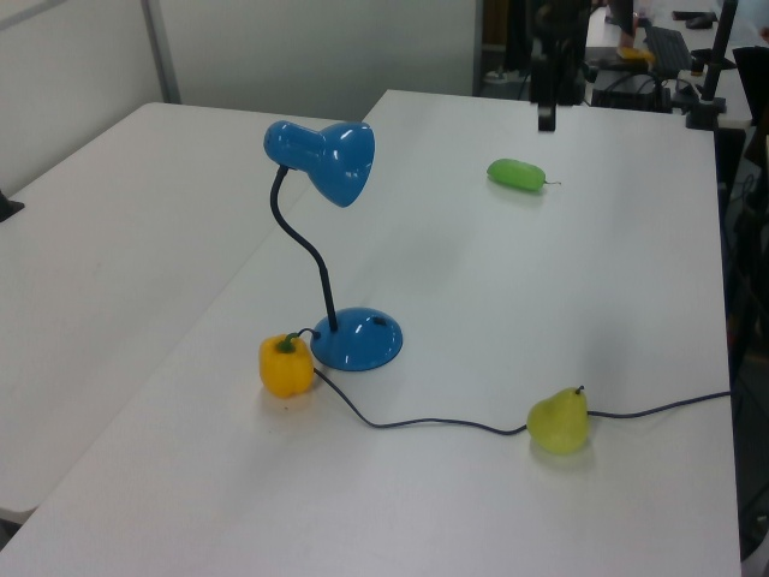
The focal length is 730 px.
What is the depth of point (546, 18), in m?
0.89
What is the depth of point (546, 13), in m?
0.88
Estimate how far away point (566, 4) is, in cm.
87.0
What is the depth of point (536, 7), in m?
0.89
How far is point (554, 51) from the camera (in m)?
0.90
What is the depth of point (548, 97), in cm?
89.9
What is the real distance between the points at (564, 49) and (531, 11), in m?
0.07
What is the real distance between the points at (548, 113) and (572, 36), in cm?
9.5
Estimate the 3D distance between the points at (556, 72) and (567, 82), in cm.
8.1
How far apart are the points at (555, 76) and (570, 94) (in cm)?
8.5
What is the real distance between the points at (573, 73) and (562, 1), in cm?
13.4
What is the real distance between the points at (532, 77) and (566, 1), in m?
0.09
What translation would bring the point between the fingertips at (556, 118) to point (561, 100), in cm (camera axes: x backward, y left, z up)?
-2.8, -1.3, 3.2
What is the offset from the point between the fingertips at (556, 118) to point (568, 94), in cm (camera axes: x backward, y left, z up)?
-1.9, -2.1, 3.7
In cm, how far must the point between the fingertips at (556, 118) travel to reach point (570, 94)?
4.7
